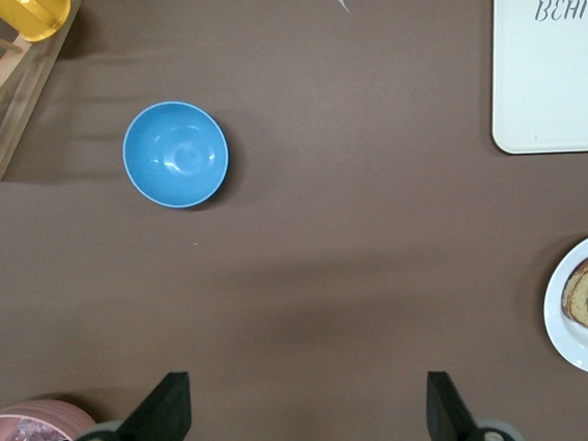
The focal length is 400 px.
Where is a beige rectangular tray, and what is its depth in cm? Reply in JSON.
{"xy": [576, 89], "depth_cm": 56.0}
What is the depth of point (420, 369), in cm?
61.4
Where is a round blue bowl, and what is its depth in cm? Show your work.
Position in the image: (175, 155)
Edge pixels: (175, 102), (175, 208)
Span in the image = 208 − 102 = 106 px
Physical span ≈ 13.6 cm
Depth = focal length × physical span ÷ span in the image = 400 × 13.6 ÷ 106 = 51.3 cm
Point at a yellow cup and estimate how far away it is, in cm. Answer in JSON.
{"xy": [32, 1], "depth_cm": 44.6}
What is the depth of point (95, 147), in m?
0.561
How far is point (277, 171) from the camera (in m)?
0.569
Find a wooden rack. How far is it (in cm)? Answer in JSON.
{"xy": [26, 78], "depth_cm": 52.9}
